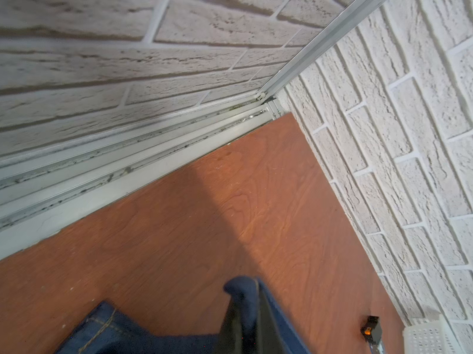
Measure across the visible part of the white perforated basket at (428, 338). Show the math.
True size ~ 14.1 cm
Opposite edges: (403, 335), (453, 335)
Size in the image = 453 - 403 = 50 px
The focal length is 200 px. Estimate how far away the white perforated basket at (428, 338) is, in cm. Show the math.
Distance from the camera = focal length * true size / size in the image = 200 * 14.1 / 50 = 56.4 cm
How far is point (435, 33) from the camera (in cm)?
36.0
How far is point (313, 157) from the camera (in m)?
0.56
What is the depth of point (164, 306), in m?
0.21
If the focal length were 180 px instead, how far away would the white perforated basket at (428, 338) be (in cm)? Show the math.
Distance from the camera = focal length * true size / size in the image = 180 * 14.1 / 50 = 50.8 cm
